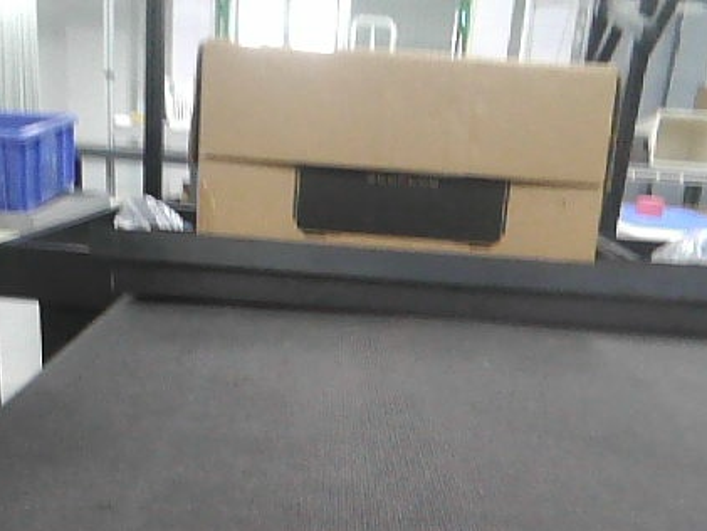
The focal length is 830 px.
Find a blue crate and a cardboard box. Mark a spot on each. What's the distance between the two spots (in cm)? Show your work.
Blue crate: at (7, 158), depth ~ 142.4 cm
Cardboard box: at (370, 150), depth ~ 91.1 cm
Gap in the image plane ~ 59.6 cm
Depth gap = 142.4 - 91.1 = 51.3 cm
Distance = sqrt(gap in the image plane**2 + depth gap**2) = sqrt(59.6**2 + 51.3**2) = 78.6 cm
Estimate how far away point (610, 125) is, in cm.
96.0
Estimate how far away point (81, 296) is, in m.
1.31
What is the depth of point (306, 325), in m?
0.88
